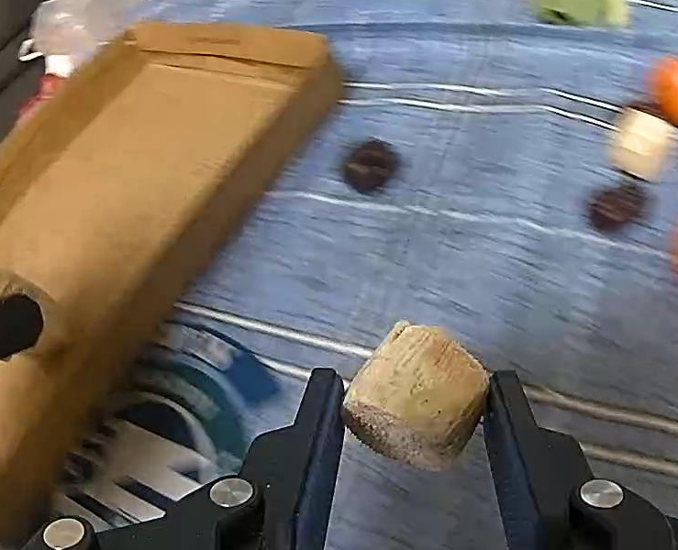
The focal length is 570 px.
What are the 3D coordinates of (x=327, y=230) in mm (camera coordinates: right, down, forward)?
(-6, -20, 257)

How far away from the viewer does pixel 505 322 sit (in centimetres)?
20.4

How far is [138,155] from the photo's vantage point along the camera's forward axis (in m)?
0.333

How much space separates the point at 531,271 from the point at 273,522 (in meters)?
0.164

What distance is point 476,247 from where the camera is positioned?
8.88 inches

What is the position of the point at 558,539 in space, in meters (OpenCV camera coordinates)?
(0.029, 0.037, 0.068)

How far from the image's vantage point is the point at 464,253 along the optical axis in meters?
0.226

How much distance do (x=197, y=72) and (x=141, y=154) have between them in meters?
0.080

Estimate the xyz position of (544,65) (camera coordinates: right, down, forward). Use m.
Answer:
(0.111, -0.114, 0.277)

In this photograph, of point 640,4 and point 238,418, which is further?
point 640,4

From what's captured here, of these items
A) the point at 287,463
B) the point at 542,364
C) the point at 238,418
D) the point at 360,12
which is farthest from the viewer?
the point at 360,12

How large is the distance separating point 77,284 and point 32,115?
0.509 feet

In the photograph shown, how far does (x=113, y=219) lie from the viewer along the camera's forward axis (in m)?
0.304

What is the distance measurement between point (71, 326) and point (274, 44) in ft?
0.630

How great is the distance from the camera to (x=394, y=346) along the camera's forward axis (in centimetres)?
11.1

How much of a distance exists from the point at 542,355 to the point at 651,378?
41mm

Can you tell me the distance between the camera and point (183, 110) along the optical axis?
1.143ft

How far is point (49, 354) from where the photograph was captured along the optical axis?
0.256 metres

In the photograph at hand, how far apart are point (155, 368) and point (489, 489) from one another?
151 millimetres

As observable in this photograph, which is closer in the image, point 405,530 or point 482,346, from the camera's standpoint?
point 405,530

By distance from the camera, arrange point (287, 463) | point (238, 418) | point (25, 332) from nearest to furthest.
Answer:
point (287, 463) < point (25, 332) < point (238, 418)

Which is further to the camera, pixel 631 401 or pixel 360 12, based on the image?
pixel 360 12

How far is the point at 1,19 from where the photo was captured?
927 millimetres
